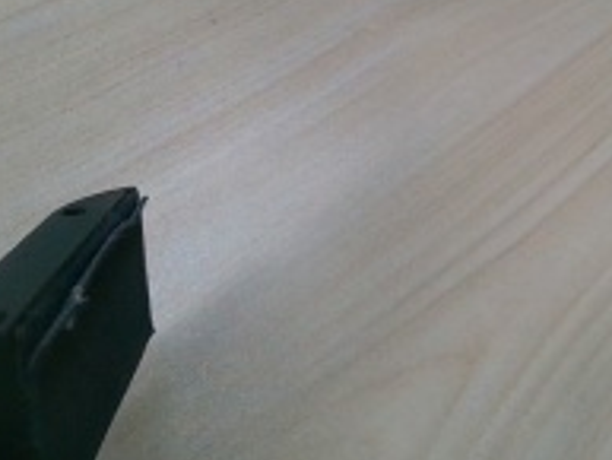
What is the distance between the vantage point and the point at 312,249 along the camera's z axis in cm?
14.6

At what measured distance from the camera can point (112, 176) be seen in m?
0.14

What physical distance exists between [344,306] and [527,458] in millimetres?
47

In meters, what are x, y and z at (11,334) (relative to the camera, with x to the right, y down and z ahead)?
(-0.027, 0.010, 0.065)

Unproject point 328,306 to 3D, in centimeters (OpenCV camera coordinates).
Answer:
(0.5, 1.5, 14.2)

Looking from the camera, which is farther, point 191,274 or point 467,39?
point 467,39

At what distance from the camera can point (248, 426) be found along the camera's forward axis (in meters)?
0.13

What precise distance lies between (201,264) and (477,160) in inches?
2.83

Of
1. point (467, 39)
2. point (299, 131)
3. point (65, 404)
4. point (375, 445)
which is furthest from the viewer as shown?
point (467, 39)

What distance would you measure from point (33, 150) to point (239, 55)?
0.169 ft

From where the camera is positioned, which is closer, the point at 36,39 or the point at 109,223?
the point at 109,223

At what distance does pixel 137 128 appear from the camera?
0.488ft

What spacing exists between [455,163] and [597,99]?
0.169 feet

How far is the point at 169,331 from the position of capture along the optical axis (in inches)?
5.25

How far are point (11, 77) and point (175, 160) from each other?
0.04 m

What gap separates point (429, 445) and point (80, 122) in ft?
0.32

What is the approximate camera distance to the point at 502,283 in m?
0.15

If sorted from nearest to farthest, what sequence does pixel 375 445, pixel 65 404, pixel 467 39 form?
pixel 65 404, pixel 375 445, pixel 467 39

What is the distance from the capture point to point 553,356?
0.15 metres

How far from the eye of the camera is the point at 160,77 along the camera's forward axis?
155 millimetres

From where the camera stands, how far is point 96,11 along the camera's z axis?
158mm

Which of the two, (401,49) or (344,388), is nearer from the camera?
(344,388)

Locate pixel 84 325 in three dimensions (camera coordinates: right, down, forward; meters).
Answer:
(-0.025, 0.011, 0.079)
